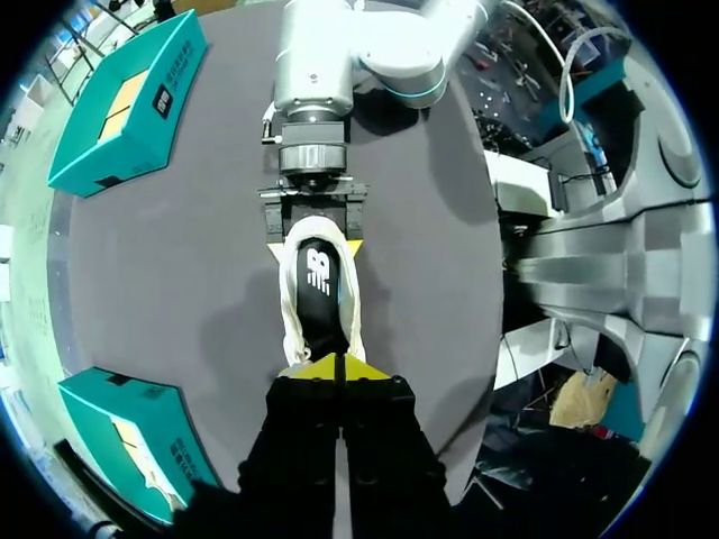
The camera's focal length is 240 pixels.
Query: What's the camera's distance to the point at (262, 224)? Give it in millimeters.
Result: approx. 333 mm
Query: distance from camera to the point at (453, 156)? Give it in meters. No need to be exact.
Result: approx. 0.38 m
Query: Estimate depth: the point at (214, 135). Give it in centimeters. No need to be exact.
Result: approx. 32 cm
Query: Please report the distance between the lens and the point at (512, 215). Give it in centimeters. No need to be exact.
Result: approx. 70 cm
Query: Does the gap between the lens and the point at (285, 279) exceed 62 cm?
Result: nope
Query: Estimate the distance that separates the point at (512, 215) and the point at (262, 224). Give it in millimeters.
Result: approx. 810 mm
